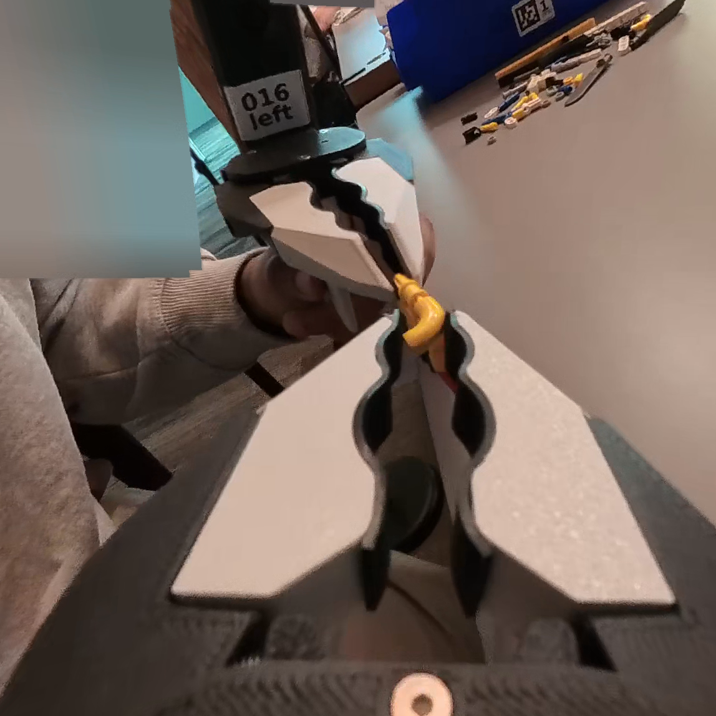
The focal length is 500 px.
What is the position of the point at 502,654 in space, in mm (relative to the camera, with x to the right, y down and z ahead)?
(42, 84, 136)

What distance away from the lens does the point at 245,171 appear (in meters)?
0.249

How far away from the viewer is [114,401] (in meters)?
0.406

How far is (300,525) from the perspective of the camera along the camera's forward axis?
7.4cm

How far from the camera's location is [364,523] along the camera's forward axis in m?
0.073

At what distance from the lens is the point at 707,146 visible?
24.5cm

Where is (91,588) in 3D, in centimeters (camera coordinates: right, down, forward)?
(-3.3, 3.0, 7.0)

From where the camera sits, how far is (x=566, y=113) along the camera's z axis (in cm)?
36.8

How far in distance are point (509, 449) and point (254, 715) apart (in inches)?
2.06

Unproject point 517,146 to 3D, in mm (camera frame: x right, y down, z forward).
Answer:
(126, -162, 373)

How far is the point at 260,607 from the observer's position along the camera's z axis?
6.5 centimetres

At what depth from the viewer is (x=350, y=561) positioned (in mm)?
70

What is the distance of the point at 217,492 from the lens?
0.082 metres

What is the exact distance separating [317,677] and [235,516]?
0.030m
